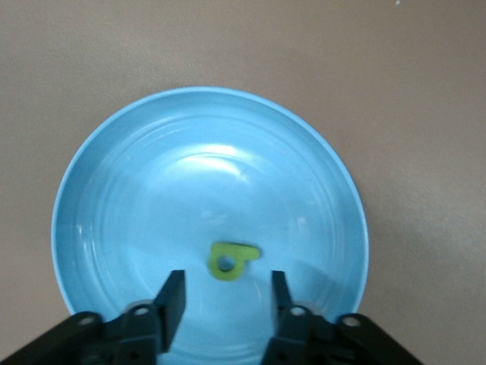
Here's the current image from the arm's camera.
The move that takes the tool tip to the blue plate at (115, 214), in its own frame, is 3.1 inches to the left, 1.6 inches up and 1.5 inches forward.
The gripper's remaining advance to be level with the small green letter at (230, 261) is 1.4 inches.
For the arm to point straight at the small green letter at (230, 261), its up/down shift in the gripper's own frame is 0.3 inches up.
